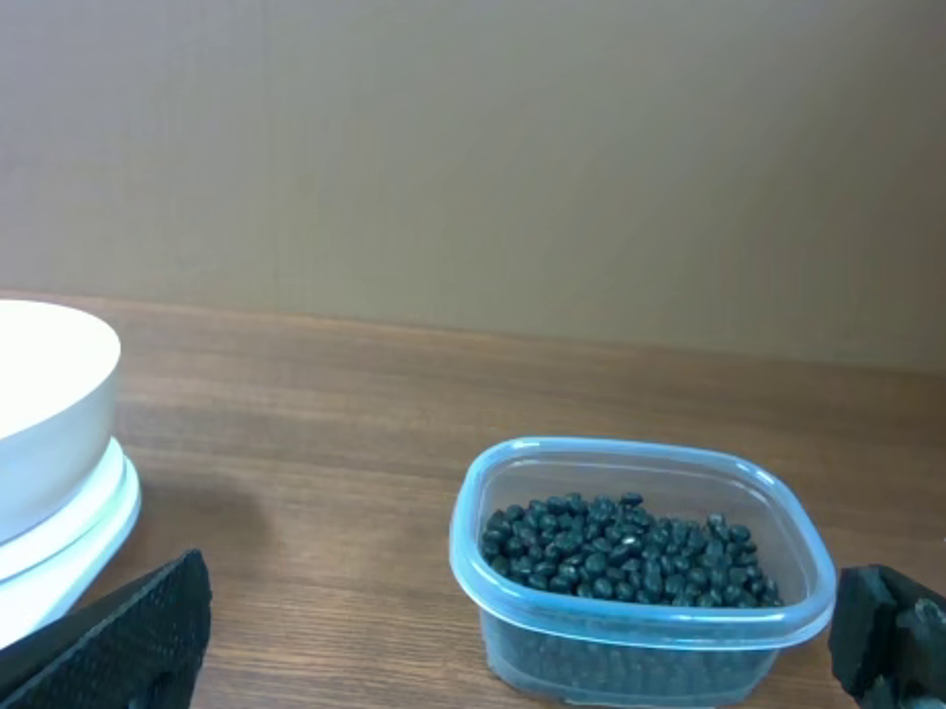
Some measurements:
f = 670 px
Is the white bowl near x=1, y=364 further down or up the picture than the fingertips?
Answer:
up
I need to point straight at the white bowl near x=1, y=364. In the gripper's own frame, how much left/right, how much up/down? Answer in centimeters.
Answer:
29.0 centimeters left, 8.3 centimeters down
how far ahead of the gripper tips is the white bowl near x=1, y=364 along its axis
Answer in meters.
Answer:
0.247 meters
